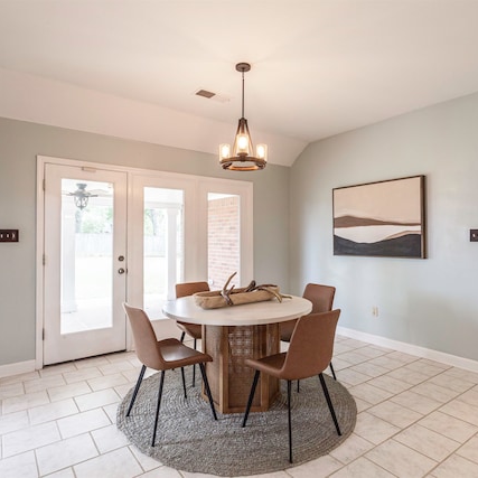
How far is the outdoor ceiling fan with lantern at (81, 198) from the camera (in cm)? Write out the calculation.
Opposite edges: (69, 192), (84, 208)
True size ≈ 22.8 cm
Size in the image = √((84 − 69)² + (208 − 192)²) = 22 px
Focal length ≈ 350 px
Depth = focal length × true size / size in the image = 350 × 22.8 / 22 = 362.7 cm
